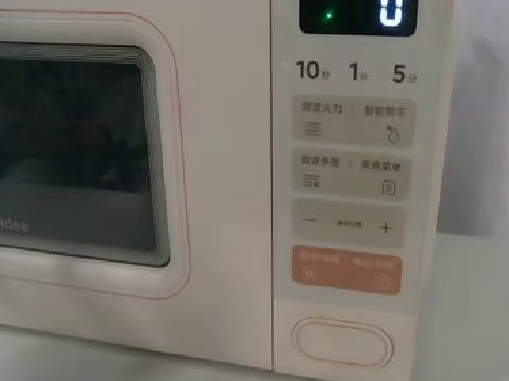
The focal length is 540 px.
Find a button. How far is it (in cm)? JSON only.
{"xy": [338, 339], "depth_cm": 30.1}
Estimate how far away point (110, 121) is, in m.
0.290
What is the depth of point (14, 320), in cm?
35.9
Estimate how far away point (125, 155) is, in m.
0.296
